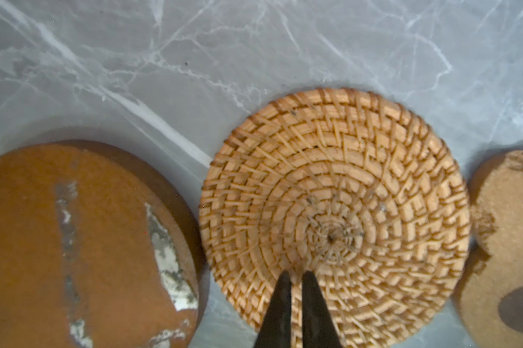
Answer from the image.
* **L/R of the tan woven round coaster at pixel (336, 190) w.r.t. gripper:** right
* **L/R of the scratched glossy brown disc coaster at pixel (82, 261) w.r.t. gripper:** left
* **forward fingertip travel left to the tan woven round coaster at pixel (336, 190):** 1.6cm
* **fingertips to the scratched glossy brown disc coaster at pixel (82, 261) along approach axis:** 1.0cm
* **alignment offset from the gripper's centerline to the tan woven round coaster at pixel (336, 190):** 1.6cm to the right, 3.1cm up
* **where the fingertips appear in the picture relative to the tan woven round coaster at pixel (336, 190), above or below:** below
